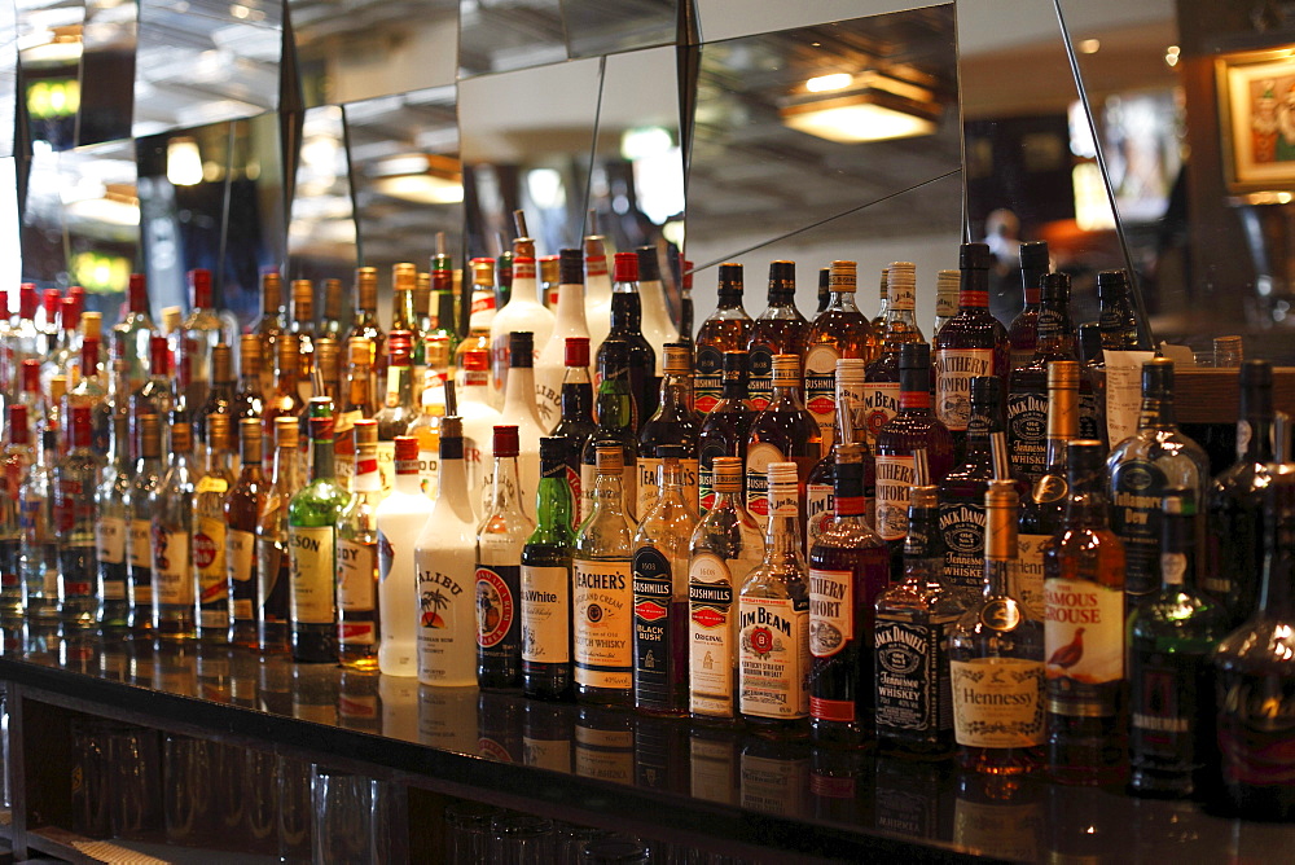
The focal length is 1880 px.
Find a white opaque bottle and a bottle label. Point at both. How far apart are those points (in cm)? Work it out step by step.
White opaque bottle: pixel (447, 575), depth ≈ 206.7 cm
Bottle label: pixel (653, 628), depth ≈ 190.3 cm
Difference in the image plane ≈ 22.9 cm
Depth difference = 206.7 - 190.3 = 16.4 cm
Distance = √(difference in the image plane² + depth difference²) = √(22.9² + 16.4²) = 28.2 cm
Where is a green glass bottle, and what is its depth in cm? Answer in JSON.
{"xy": [316, 544], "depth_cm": 223.9}
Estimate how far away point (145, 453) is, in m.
2.519
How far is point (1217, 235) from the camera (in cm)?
200.6
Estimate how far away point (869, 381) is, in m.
1.916
